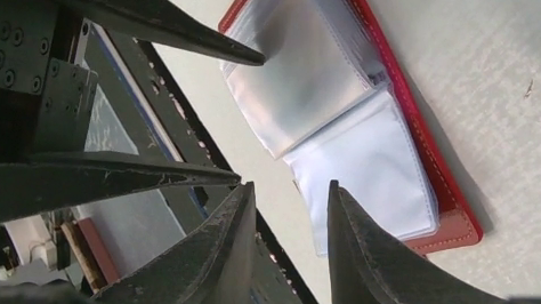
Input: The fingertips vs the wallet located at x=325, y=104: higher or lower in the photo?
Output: lower
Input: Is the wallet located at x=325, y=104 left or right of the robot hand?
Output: right
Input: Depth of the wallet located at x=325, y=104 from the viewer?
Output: 22.7 cm
